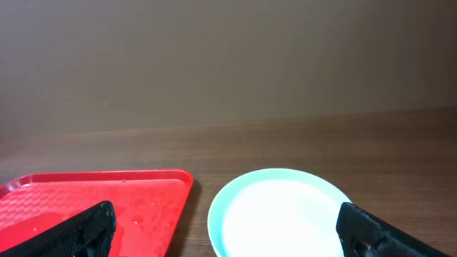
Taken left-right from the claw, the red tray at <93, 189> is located twenty-five centimetres to the left.
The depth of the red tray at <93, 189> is forty-three centimetres.
